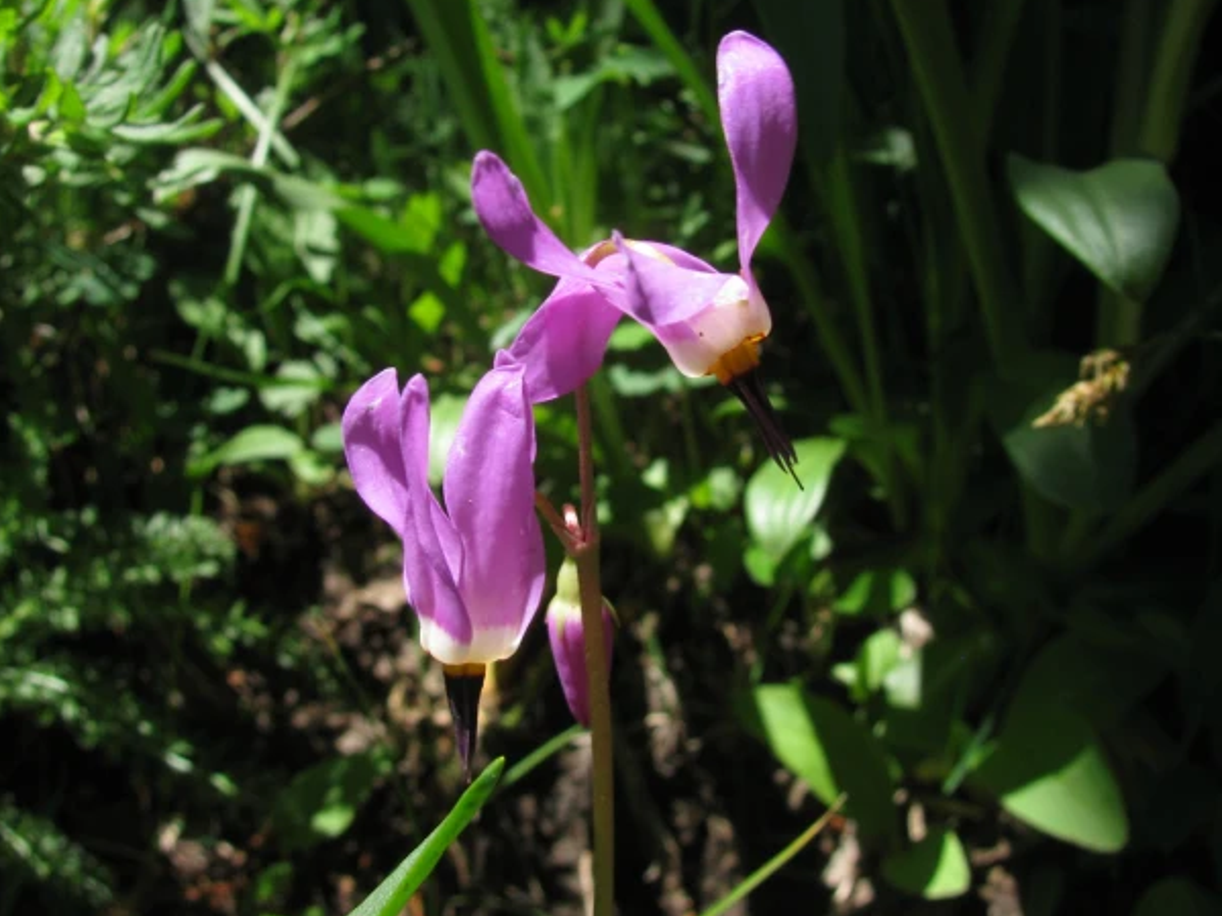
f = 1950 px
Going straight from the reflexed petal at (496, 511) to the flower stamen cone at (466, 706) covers 16 millimeters.
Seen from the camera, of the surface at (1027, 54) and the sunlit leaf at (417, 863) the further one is the surface at (1027, 54).
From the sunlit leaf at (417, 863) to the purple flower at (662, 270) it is 41 millimeters.
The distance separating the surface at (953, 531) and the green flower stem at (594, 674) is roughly 99 millimeters.
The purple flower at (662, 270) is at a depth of 125 millimeters.
